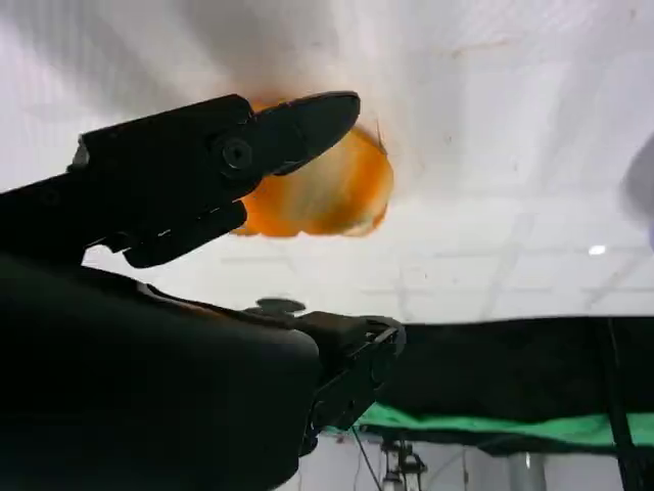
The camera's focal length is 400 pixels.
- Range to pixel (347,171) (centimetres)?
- approx. 18.6 cm
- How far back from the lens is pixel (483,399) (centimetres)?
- approx. 72.7 cm
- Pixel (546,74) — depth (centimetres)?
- approx. 15.3 cm
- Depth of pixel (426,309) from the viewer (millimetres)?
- approx. 440 mm
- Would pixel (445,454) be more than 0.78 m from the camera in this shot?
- yes
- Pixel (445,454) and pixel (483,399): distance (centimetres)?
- approx. 98.3 cm
